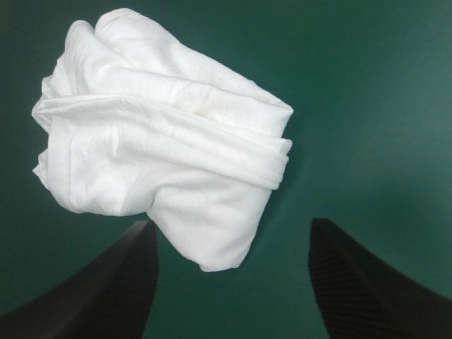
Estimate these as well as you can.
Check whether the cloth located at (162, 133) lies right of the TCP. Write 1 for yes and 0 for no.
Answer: 0
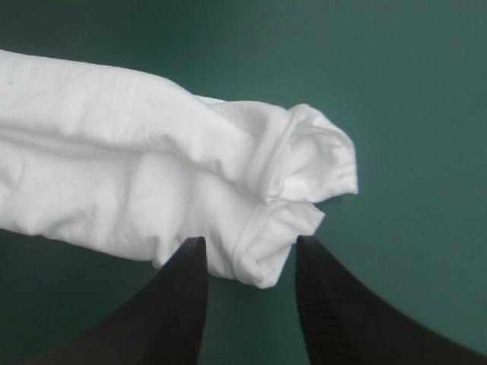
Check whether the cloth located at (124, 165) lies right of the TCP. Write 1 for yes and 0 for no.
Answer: 0
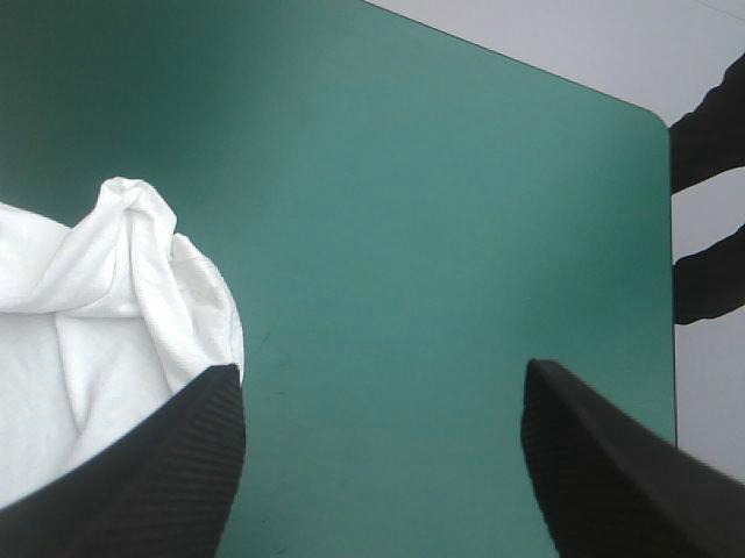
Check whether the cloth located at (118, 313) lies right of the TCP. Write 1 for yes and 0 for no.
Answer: 0
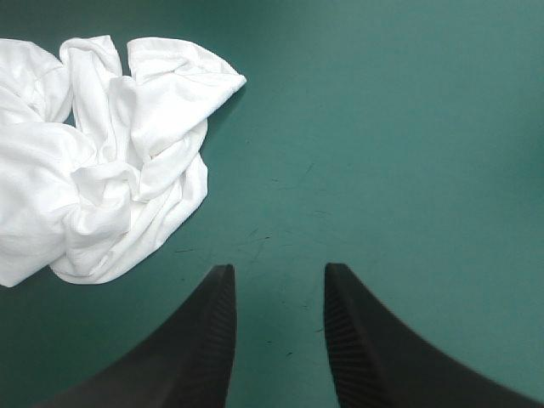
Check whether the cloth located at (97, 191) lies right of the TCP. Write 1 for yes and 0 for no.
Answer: 0
